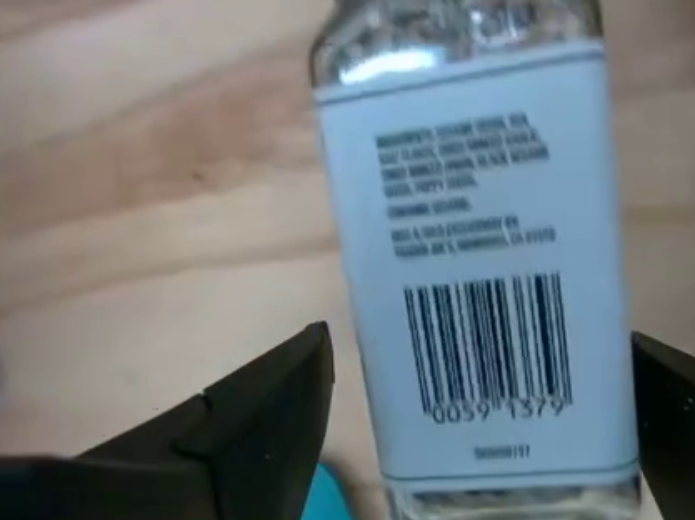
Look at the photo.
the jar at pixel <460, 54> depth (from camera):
7.1 cm
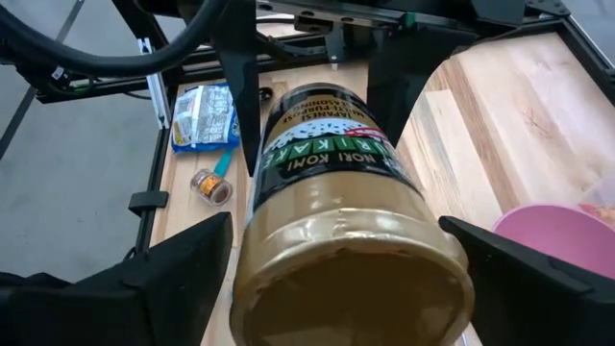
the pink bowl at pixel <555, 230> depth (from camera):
35.7 cm
